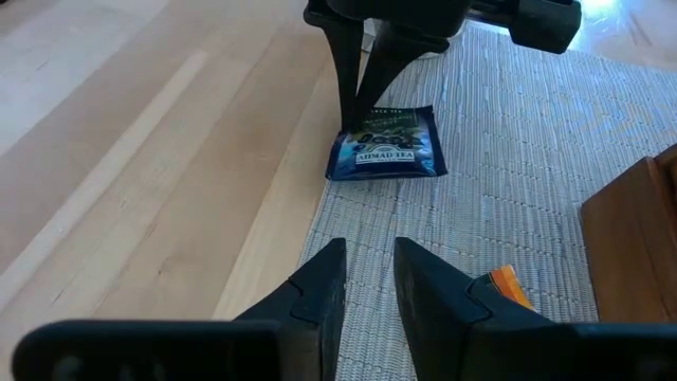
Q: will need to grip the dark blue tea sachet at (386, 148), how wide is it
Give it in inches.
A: 2.7
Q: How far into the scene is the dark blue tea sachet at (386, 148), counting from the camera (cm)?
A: 21.1
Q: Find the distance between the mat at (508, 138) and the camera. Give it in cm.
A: 23.9
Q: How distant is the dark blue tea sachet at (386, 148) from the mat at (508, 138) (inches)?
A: 3.7
